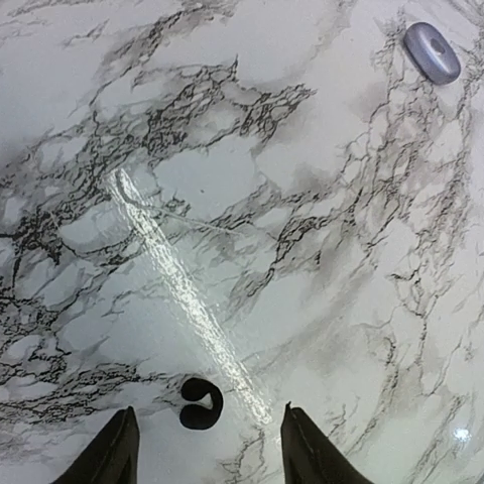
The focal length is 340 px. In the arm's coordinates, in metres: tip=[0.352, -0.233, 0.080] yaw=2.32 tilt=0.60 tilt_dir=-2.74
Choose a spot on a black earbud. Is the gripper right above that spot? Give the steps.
Black earbud: pixel (197, 417)
Spot straight below the gripper: (177, 371)
Error right in the picture ≈ 0.009 m
Error up in the picture ≈ -0.027 m
Picture right, in the arm's axes = (cos(yaw), sin(yaw)) = (cos(2.32), sin(2.32)) = (-0.681, 0.732)
Picture up, in the arm's axes = (-sin(yaw), cos(yaw)) = (-0.732, -0.681)
Move = error right × picture right + error up × picture up = 0.009 × (-0.681, 0.732) + (-0.027) × (-0.732, -0.681) = (0.014, 0.025) m
Target = tip + move = (0.352, -0.233) + (0.014, 0.025) = (0.366, -0.208) m
Length of the move = √(0.014² + 0.025²) = 0.029 m
Lined up (within 0.02 m)? 0.029 ≥ 0.02, so no
